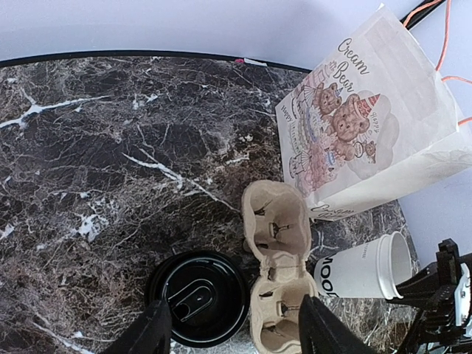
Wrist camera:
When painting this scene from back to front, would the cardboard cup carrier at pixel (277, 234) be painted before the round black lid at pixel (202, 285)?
Yes
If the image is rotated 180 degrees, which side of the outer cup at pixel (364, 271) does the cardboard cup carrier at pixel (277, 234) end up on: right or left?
Right
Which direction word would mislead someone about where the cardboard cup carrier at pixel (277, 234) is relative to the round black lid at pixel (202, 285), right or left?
Left
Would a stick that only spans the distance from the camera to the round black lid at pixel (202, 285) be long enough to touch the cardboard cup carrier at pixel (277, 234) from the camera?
No
